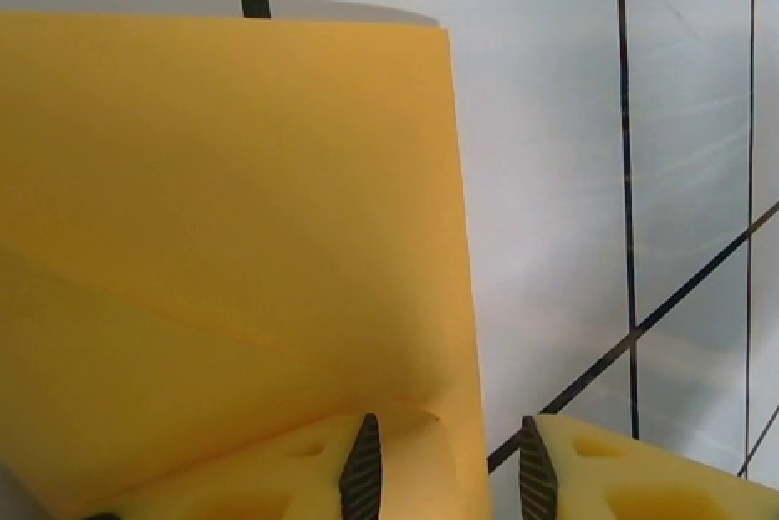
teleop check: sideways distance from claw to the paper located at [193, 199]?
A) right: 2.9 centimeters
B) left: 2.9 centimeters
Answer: B) left: 2.9 centimeters
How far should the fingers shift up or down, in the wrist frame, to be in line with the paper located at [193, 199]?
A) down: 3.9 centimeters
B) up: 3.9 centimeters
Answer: B) up: 3.9 centimeters
